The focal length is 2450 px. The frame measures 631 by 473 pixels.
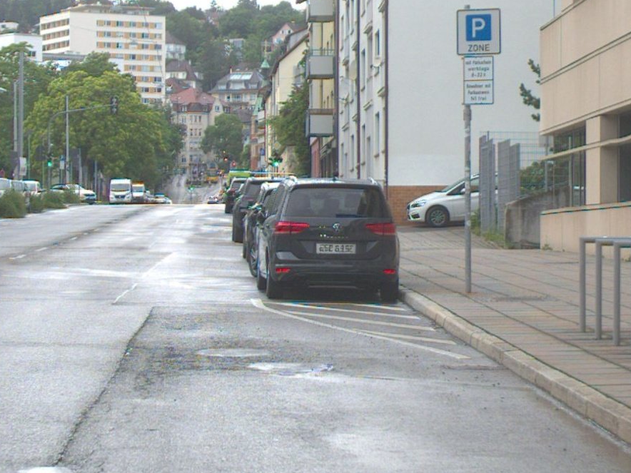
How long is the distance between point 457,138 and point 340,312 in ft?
159

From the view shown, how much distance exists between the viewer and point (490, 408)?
663 inches

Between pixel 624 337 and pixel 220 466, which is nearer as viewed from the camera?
pixel 220 466

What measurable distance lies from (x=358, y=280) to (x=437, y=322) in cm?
508

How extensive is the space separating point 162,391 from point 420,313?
38.2 ft

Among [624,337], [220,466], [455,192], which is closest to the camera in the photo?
[220,466]

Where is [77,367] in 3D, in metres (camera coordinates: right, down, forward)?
(-1.91, 1.05, 19.63)

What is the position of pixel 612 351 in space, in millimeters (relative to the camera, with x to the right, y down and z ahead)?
(2494, 962, 20678)

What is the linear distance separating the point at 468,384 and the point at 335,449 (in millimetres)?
5077

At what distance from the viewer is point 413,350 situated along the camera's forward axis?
73.5ft

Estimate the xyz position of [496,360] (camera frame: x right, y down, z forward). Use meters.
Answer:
(1.60, 1.09, 21.73)

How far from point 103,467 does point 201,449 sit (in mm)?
1042

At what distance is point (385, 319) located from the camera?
2782 centimetres

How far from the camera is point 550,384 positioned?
19018 mm

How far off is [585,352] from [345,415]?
516 centimetres

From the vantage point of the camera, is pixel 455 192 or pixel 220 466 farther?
pixel 455 192

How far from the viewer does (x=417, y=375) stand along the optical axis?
19.6 metres

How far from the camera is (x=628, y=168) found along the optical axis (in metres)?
47.4

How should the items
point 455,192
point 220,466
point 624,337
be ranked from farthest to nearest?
1. point 455,192
2. point 624,337
3. point 220,466

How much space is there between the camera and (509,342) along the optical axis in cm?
2239

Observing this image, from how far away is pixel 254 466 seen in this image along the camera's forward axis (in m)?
13.2

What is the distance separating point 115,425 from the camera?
49.6 feet
